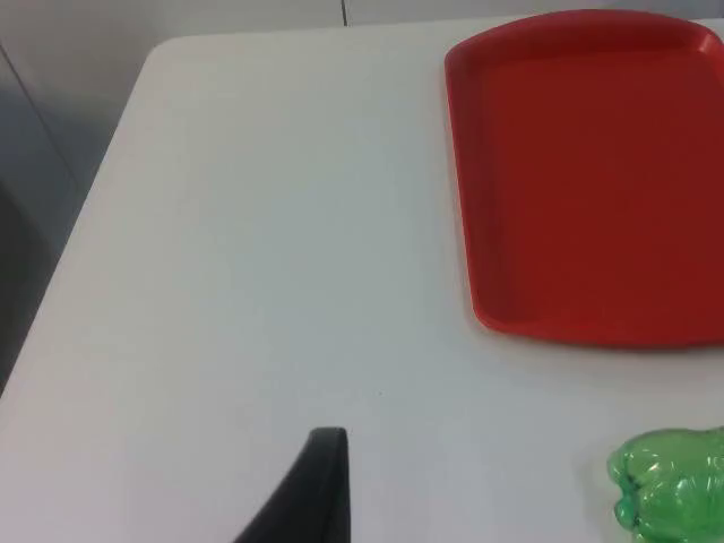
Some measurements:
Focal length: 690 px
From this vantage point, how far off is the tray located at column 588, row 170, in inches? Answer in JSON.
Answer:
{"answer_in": 22.3}
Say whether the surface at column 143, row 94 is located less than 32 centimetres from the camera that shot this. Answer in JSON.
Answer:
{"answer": false}
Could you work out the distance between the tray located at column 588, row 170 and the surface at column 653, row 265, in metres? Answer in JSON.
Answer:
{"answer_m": 0.107}
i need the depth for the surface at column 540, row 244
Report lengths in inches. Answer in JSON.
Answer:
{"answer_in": 20.4}
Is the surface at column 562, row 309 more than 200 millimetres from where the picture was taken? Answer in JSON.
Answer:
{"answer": true}
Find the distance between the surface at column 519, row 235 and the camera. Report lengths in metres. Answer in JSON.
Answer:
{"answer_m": 0.527}
